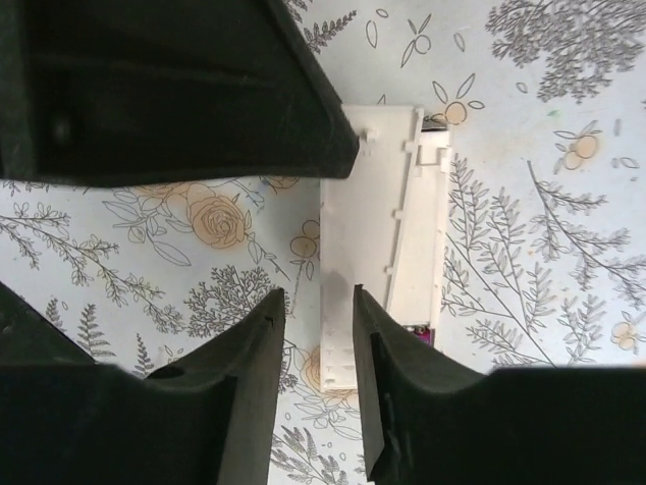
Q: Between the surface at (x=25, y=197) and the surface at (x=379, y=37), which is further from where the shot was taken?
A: The surface at (x=25, y=197), by depth.
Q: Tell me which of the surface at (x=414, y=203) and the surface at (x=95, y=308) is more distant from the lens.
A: The surface at (x=95, y=308).
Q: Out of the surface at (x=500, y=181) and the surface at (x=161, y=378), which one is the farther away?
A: The surface at (x=500, y=181) is farther.
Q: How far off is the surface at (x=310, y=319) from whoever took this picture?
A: Maybe 21.3 cm.
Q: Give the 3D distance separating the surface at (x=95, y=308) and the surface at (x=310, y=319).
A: My estimate is 11.6 cm.
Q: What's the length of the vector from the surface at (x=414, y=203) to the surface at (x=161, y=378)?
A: roughly 11.9 cm
